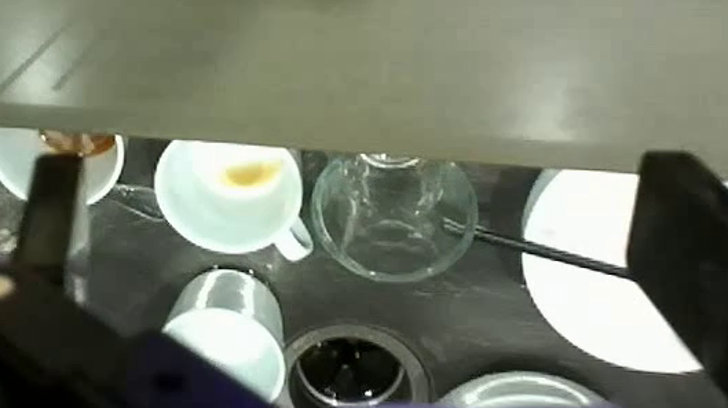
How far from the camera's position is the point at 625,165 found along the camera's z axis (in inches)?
18.37

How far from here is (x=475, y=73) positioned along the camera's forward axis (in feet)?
1.475

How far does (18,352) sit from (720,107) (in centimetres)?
40.0

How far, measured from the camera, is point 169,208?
2.163 ft

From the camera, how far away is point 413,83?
0.453 m

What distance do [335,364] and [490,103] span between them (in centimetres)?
36.9

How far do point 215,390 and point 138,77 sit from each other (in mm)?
381

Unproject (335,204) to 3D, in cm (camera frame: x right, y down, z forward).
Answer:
(-2.1, 0.0, 70.7)

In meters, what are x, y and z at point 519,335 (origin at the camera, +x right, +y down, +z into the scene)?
(0.104, 0.090, 0.752)

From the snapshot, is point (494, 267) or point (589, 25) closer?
point (589, 25)

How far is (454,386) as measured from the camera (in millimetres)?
777

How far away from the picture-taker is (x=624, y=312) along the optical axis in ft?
2.153

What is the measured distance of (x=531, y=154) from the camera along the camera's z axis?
1.529 feet

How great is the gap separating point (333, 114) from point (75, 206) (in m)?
0.328

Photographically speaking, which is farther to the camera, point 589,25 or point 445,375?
point 445,375

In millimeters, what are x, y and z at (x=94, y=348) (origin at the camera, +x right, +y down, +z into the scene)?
(-27, 14, 99)

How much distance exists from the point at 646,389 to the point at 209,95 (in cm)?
42.9

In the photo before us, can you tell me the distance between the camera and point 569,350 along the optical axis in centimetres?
75.1

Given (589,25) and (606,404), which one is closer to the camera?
(589,25)

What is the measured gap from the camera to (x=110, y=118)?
1.523ft

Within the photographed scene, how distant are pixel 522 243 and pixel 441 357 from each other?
0.531 feet
